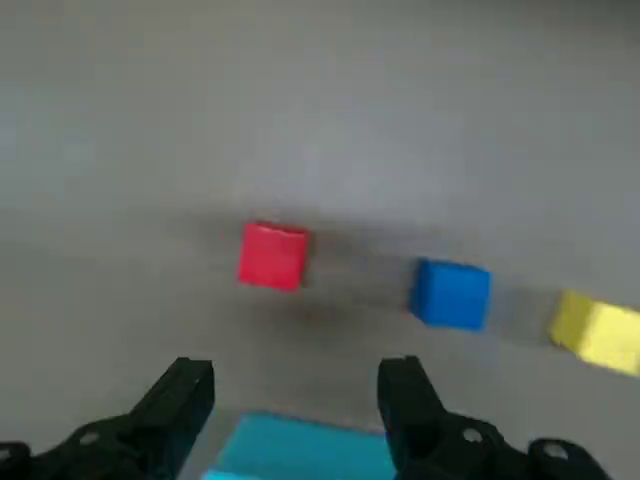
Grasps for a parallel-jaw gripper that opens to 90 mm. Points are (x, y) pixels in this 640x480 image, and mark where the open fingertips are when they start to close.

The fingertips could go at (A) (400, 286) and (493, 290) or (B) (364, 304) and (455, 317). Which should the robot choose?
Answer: A

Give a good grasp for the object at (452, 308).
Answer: [[445, 248], [449, 331]]

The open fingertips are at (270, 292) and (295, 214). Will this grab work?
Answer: Yes

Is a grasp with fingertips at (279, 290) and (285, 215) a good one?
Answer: Yes

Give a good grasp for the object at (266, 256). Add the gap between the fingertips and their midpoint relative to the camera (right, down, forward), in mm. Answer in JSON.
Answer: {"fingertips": [[238, 245], [318, 260]], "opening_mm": 73, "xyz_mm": [-40, 8, 348]}

